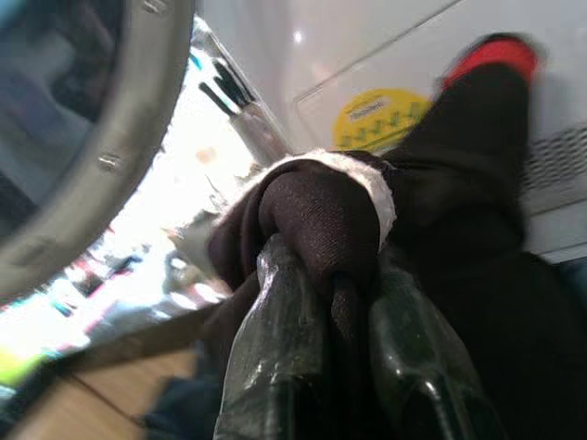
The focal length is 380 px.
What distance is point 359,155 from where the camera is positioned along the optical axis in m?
0.097

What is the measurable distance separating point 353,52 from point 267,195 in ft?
0.642

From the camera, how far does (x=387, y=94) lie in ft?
0.827

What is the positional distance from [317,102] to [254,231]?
0.203 metres

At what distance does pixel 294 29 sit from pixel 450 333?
0.802 feet

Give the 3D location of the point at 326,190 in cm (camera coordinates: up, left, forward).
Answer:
(0.6, -0.7, 7.7)

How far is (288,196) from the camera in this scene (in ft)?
0.265

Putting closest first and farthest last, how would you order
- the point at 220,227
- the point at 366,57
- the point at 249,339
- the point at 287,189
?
the point at 249,339 < the point at 287,189 < the point at 220,227 < the point at 366,57

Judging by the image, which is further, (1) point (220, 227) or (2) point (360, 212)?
(1) point (220, 227)

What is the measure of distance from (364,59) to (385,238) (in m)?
0.201

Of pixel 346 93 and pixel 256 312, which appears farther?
pixel 346 93

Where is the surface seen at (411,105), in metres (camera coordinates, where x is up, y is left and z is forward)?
(0.076, -0.078, 0.249)

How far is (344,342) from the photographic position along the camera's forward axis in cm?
6.4

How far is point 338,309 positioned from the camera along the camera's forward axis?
65 millimetres

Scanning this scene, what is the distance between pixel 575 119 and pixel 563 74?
0.030m

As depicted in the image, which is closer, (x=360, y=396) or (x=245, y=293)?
(x=360, y=396)

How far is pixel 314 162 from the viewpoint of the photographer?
0.088 meters

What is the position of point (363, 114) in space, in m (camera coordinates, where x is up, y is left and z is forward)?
(0.075, -0.050, 0.267)

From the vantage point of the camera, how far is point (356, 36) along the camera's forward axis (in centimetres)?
24.1

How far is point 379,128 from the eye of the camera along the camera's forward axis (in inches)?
10.58

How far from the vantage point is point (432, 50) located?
225 mm

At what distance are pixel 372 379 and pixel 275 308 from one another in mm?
20

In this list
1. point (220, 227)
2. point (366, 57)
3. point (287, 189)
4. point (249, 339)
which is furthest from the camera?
point (366, 57)
